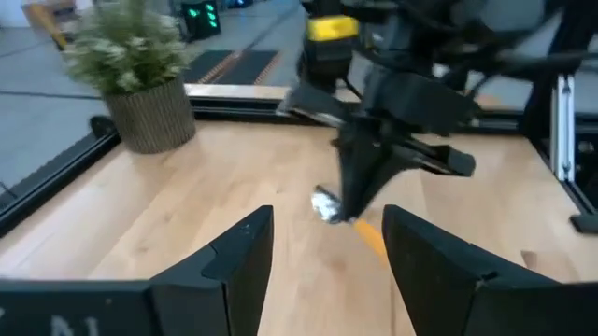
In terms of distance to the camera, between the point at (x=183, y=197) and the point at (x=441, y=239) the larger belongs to the point at (x=183, y=197).
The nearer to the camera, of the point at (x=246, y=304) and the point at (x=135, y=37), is the point at (x=246, y=304).
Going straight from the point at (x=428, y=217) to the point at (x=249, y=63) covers 138.0 inches.
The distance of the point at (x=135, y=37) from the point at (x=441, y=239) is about 19.7 inches.
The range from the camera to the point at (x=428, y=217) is 15.3 inches.
